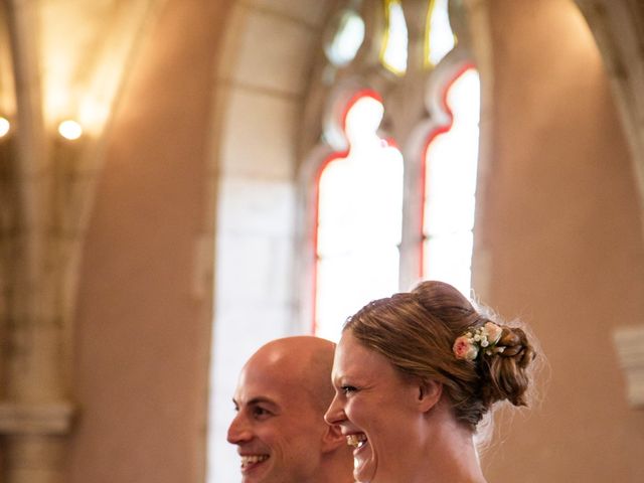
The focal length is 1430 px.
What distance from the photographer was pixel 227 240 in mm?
7922

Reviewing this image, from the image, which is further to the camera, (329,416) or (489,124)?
(489,124)

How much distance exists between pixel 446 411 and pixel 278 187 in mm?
5594

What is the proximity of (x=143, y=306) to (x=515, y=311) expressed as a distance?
2.96m

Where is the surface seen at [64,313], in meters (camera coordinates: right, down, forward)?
(-1.57, 0.44, 8.70)

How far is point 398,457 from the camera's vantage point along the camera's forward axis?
103 inches

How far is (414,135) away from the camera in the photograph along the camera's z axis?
745 centimetres

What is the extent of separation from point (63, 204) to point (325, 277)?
173 centimetres

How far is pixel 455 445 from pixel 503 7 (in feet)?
13.5

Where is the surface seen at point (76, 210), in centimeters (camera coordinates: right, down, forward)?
(-148, -18, 859)

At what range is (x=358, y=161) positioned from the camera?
800 cm

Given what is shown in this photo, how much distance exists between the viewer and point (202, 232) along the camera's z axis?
7.96 metres

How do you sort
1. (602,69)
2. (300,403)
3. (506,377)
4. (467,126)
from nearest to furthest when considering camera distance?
(506,377), (300,403), (602,69), (467,126)

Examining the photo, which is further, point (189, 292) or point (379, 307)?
point (189, 292)

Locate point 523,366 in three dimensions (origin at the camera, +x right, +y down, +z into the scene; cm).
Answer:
(39, 24, 276)

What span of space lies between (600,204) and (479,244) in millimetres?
749

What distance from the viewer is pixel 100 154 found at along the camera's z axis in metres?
8.55

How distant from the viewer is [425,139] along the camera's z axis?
7.42m

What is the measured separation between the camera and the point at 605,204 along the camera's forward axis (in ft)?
18.5

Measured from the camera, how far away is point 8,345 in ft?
28.9

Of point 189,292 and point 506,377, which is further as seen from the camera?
point 189,292

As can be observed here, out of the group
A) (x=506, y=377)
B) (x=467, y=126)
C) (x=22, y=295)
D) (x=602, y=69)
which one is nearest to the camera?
(x=506, y=377)

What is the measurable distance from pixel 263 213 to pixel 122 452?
5.33 feet
